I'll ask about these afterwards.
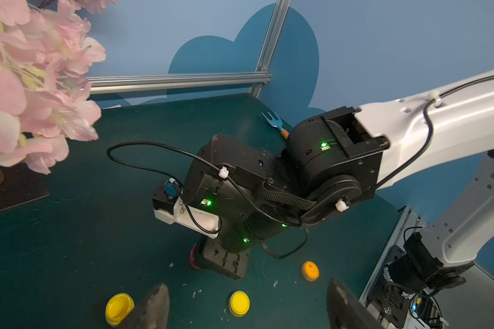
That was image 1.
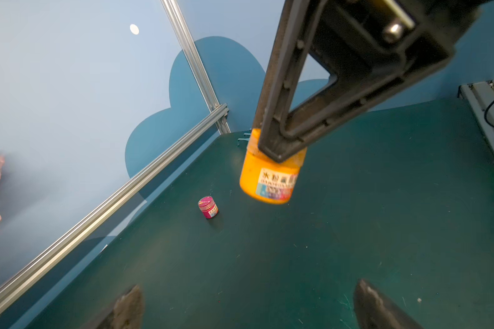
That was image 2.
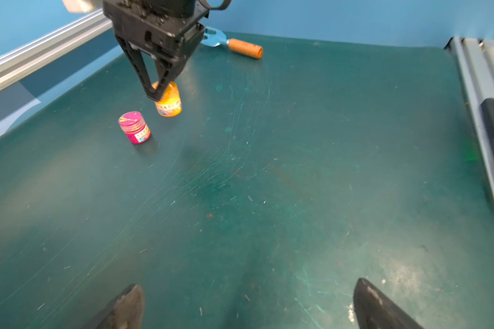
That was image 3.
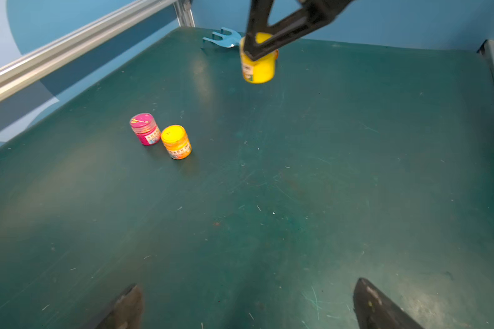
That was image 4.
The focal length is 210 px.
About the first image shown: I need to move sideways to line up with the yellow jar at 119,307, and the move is 6.6 inches to the left.
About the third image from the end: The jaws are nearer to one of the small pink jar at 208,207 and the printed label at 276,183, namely the printed label.
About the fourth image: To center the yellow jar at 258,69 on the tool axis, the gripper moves 0.5 inches to the right and 2.9 inches up.
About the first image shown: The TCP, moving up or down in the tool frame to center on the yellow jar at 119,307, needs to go 7.6 inches down.
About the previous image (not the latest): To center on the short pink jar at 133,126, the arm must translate left.
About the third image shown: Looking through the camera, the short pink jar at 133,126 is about 11.8 inches away.
